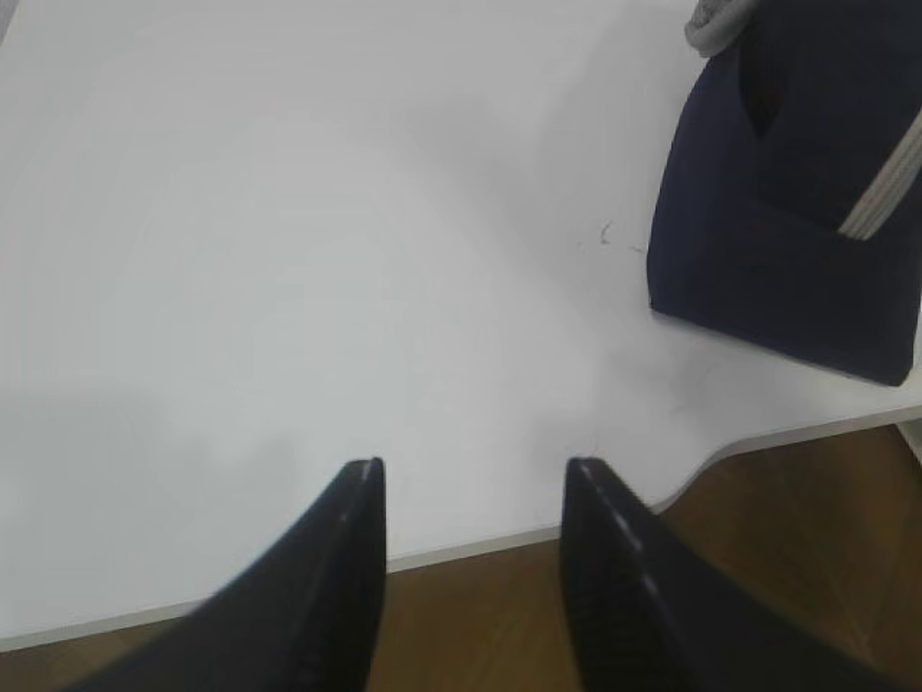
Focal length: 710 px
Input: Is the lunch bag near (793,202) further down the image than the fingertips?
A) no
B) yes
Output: A
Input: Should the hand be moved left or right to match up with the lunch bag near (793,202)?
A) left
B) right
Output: B
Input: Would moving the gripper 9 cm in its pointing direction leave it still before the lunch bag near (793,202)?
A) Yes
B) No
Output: A
